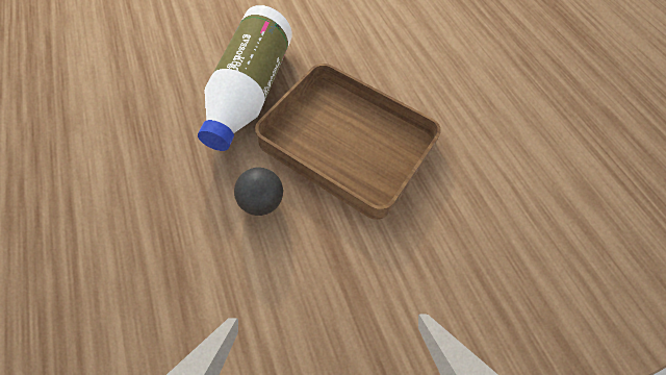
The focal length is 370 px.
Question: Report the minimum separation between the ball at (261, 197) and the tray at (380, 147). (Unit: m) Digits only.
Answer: 0.023

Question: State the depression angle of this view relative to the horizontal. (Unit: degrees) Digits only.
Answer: 62

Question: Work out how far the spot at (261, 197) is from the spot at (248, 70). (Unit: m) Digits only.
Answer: 0.130

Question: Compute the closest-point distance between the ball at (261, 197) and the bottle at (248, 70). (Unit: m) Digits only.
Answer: 0.033

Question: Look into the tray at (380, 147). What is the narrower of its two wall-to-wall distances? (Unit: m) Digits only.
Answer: 0.112

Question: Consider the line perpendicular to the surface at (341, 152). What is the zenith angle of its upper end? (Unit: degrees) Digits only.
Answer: 0

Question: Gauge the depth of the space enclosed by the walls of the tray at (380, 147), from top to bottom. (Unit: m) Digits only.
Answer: 0.020

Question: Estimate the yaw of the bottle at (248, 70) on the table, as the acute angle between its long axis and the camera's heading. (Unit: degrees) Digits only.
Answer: 11

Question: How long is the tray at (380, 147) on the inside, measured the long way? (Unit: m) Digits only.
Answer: 0.148

